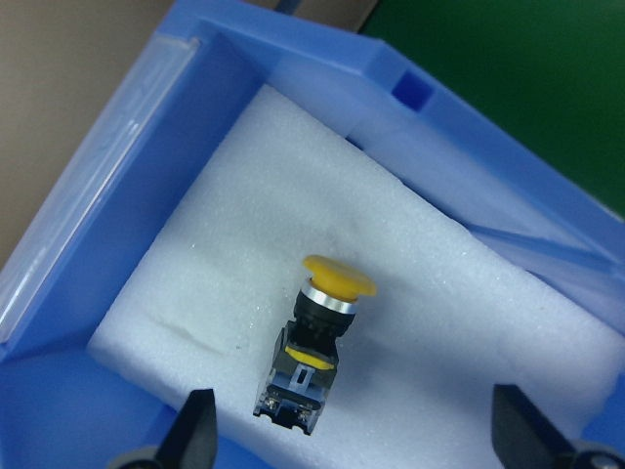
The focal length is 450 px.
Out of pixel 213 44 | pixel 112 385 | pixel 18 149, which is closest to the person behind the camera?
pixel 213 44

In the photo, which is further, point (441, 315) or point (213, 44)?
point (441, 315)

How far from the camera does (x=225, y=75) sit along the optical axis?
0.209 meters

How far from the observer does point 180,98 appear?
0.196 meters

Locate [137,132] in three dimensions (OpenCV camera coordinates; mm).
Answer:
(-76, -45, 194)

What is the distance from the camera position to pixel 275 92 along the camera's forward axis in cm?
23.2

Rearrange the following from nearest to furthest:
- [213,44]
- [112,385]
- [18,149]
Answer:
1. [213,44]
2. [112,385]
3. [18,149]

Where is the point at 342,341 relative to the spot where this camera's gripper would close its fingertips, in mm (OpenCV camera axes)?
(2, -1, 84)

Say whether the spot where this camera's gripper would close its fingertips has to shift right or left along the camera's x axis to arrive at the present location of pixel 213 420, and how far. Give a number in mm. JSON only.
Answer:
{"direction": "left", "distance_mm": 44}

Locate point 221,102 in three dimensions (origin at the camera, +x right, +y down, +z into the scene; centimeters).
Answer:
(-4.5, -6.4, 21.7)

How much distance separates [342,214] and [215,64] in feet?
0.309

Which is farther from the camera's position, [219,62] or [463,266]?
[463,266]

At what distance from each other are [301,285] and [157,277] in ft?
0.248

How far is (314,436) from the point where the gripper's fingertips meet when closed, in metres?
0.103

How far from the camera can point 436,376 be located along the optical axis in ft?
0.806

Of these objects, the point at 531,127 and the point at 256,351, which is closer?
the point at 531,127

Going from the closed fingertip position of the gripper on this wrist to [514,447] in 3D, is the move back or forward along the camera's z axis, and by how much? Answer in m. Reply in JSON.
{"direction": "back", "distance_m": 0.033}

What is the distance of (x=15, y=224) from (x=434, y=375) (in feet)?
0.834

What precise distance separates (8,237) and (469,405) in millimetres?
280

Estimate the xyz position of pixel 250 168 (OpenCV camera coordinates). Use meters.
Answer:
(-0.033, -0.035, 0.234)

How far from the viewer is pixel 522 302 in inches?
9.58

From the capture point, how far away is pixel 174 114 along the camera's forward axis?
19.9cm

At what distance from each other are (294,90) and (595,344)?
21.0 cm

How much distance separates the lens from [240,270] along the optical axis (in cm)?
23.9

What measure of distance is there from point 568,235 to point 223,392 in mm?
186

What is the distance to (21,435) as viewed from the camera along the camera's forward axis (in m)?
0.179

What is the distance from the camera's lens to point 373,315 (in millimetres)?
243
